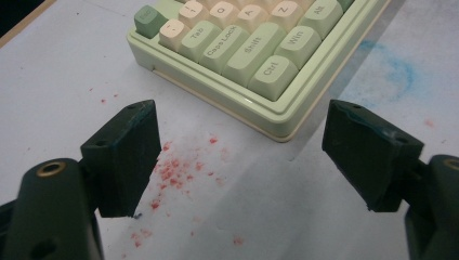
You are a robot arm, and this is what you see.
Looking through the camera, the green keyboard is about 12.3 centimetres away.
